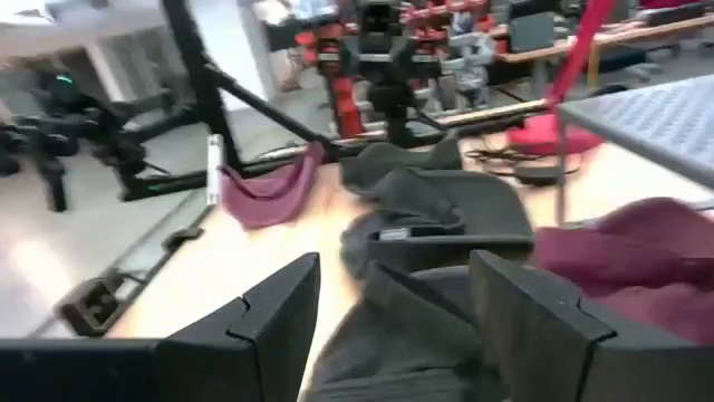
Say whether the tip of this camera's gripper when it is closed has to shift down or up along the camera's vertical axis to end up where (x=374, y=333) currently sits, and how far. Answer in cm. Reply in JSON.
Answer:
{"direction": "down", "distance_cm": 8.5}

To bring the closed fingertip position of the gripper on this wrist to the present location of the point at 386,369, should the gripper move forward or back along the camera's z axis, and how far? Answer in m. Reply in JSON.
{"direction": "forward", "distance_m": 0.155}

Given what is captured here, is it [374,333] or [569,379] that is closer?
[569,379]

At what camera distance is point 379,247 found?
33.7 centimetres

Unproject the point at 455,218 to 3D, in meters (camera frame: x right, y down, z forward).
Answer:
(0.115, 0.017, 0.425)

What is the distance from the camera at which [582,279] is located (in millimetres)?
283

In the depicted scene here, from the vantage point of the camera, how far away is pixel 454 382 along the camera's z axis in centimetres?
24.2

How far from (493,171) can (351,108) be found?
2316 mm

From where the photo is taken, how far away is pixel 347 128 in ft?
9.36

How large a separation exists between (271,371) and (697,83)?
428 millimetres

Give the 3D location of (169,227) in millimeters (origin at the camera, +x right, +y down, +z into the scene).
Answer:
(-338, 42, 640)

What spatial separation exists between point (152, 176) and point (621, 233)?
891 mm

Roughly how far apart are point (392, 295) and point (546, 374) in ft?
0.70

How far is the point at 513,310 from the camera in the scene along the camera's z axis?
0.08 metres

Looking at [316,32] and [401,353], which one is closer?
[401,353]

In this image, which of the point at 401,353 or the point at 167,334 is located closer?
the point at 401,353

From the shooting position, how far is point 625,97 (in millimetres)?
323

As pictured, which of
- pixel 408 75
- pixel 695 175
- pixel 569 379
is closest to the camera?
pixel 569 379

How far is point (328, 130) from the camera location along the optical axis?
299.5 cm

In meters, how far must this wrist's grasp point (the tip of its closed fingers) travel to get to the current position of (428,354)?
0.18

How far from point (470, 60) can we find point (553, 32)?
513 mm

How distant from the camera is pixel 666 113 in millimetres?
272

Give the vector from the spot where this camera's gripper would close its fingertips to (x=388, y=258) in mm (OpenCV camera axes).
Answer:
(18, 33, 233)

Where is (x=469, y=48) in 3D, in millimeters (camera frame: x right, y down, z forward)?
(681, -953, 2205)

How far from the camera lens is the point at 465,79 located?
2.27 m

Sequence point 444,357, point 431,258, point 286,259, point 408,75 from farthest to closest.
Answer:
point 408,75 > point 286,259 > point 431,258 > point 444,357

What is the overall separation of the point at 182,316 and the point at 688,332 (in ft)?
1.47
